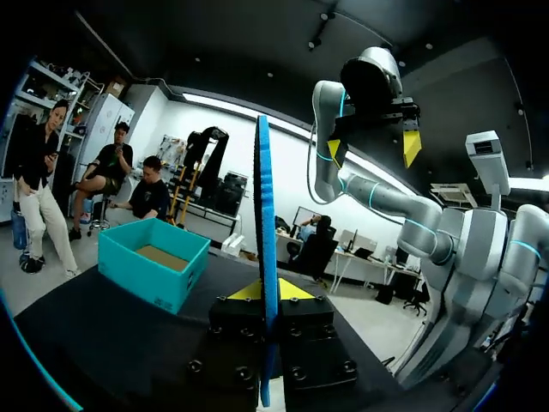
Please compute the straight-line distance between pixel (278, 81) and pixel (217, 104). In feet, please. A rough figure will do. Digits only.

4

How much distance separates the camera from pixel (278, 81) in feet? A rough figure will do. Digits only.

9

Along the viewing direction, how far away is pixel (335, 204) in feet? A rough figure will do. Digits only.

11

